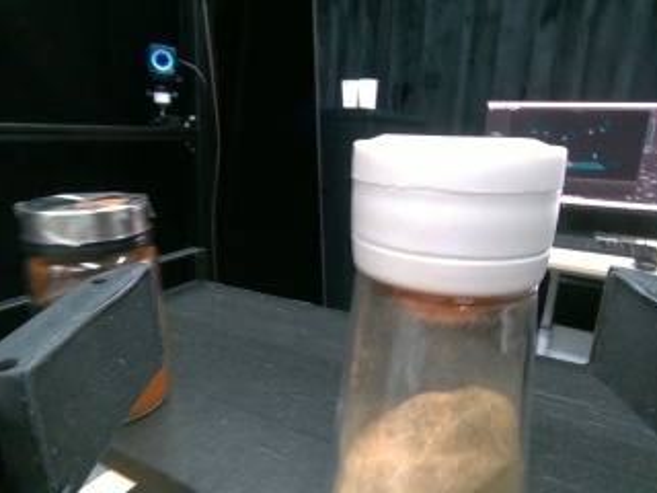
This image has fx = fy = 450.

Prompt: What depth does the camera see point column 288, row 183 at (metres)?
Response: about 1.35 meters

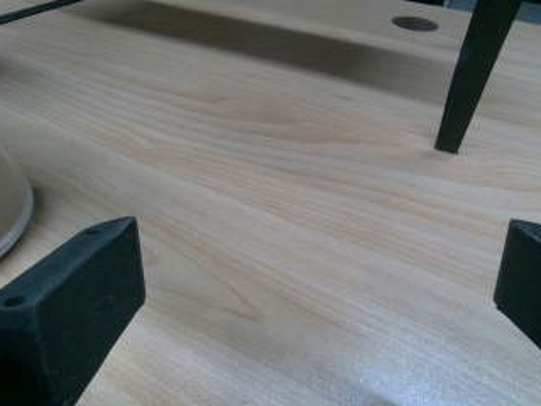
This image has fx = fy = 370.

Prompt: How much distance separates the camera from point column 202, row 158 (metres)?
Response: about 0.16 meters

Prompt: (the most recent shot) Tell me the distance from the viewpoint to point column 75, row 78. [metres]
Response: about 0.20 meters

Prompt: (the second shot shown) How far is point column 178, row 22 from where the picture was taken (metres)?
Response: about 0.27 meters

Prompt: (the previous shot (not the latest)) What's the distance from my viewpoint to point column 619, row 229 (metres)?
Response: about 1.90 meters

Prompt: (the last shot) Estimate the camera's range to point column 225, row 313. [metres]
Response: about 0.10 meters

